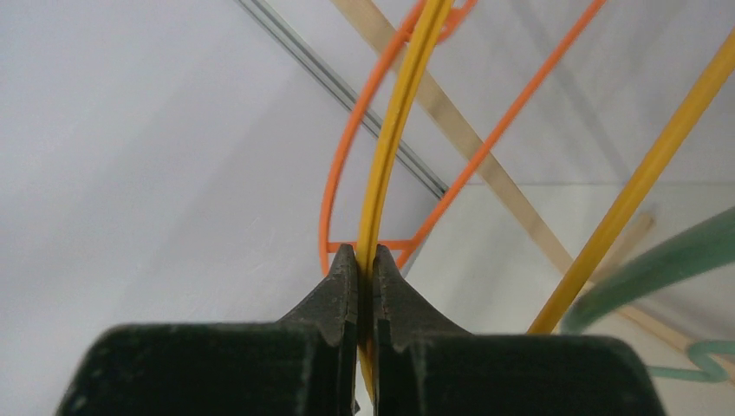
<question>What depth does the camera see the spot at (x=673, y=347) at?</question>
<answer>Close to 426 millimeters.</answer>
<question>Less than 290 millimeters from the camera: is that where the spot at (x=140, y=304) is? True or false?</question>
<answer>false</answer>
<question>Give me the range from the camera to the spot at (x=421, y=256).</question>
<answer>Estimated at 843 millimeters.</answer>
<question>What's the range from the camera to the spot at (x=508, y=385)?</question>
<answer>I'd estimate 31 millimeters.</answer>
<question>Length of the straight line joining the spot at (x=673, y=347) and the spot at (x=508, y=385)?</question>
<answer>Somewhere around 540 millimeters.</answer>
